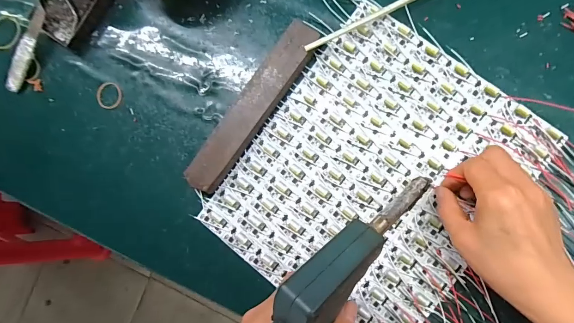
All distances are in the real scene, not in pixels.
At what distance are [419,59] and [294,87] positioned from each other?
5.11 inches

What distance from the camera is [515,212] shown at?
0.211 metres

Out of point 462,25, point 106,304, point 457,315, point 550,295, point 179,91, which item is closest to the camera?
point 550,295

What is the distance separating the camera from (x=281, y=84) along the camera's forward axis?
331 millimetres

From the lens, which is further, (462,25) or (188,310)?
(188,310)

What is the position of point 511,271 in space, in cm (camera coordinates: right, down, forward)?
(16.2, 7.9, 21.1)

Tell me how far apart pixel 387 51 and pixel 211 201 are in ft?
0.789

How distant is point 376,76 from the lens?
324 millimetres

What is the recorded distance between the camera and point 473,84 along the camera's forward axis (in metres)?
0.303

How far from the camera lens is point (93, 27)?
40.2cm

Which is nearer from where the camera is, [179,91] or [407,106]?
[407,106]

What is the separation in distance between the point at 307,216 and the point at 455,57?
0.215 m

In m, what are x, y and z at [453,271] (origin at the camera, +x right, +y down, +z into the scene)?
(0.157, 0.104, 0.281)

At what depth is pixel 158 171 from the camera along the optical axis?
1.223 ft

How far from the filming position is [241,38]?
0.364m

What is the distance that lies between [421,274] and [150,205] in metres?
0.293

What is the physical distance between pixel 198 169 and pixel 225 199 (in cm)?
4.1

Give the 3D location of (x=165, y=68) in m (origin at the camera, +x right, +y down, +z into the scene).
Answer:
(-0.134, -0.104, 0.380)

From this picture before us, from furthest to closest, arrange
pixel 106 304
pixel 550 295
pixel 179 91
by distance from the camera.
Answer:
pixel 106 304 → pixel 179 91 → pixel 550 295

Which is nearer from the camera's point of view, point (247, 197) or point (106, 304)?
point (247, 197)

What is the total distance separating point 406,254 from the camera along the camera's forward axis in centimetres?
29.4

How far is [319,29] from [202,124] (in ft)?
0.534

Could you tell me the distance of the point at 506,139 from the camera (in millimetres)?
290
